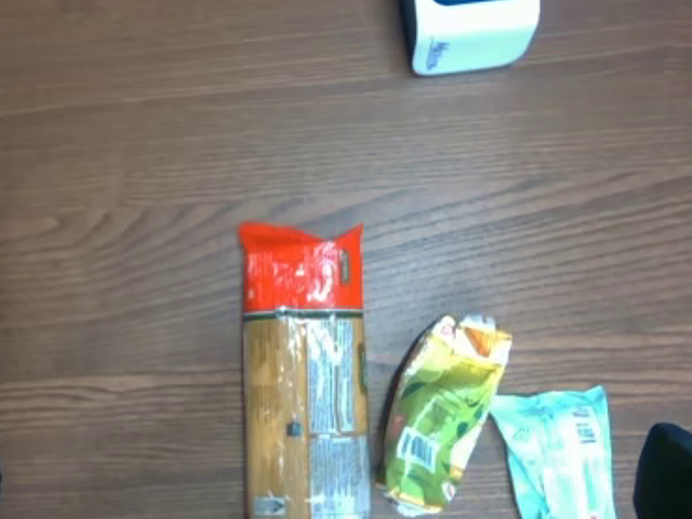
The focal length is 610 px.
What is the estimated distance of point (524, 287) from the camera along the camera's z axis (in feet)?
1.517

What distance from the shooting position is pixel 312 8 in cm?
49.4

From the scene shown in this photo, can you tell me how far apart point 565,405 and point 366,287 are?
161 mm

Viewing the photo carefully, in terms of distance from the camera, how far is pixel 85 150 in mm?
464

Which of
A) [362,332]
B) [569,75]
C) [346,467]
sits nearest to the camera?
[346,467]

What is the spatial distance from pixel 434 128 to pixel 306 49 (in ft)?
0.397

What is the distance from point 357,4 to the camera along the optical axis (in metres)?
0.496

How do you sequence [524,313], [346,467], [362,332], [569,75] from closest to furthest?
[346,467]
[362,332]
[524,313]
[569,75]

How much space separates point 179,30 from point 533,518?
45.4cm

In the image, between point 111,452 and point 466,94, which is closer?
point 111,452

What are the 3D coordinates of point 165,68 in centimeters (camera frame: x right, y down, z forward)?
(-14.6, -15.4, 47.9)

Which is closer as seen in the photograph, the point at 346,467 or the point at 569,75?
the point at 346,467

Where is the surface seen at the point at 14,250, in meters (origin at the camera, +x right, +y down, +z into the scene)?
(-0.254, -0.007, 0.448)

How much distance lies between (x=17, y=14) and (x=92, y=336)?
27.8 centimetres

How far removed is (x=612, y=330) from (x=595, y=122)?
162 mm

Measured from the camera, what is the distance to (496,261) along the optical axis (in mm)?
465

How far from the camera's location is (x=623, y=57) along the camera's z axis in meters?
0.499

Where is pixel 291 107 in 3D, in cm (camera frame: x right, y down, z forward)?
(-4.4, -12.0, 47.8)

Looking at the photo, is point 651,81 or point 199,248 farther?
point 651,81

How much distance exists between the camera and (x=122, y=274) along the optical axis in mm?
449

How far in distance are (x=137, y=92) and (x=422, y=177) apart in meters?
0.236

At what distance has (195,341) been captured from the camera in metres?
0.443

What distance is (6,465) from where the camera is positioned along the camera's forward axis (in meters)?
0.422
